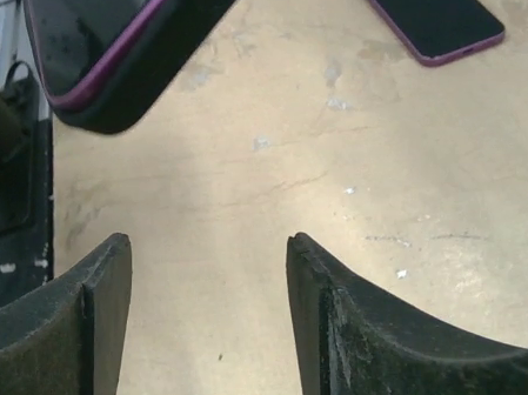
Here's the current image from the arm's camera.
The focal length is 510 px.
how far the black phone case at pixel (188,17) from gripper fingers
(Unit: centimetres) 7.4 centimetres
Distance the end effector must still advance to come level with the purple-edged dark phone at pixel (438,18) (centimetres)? 29.6 centimetres
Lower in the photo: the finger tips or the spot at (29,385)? the spot at (29,385)
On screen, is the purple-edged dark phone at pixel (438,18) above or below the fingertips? above
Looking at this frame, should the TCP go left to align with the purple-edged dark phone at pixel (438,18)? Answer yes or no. no
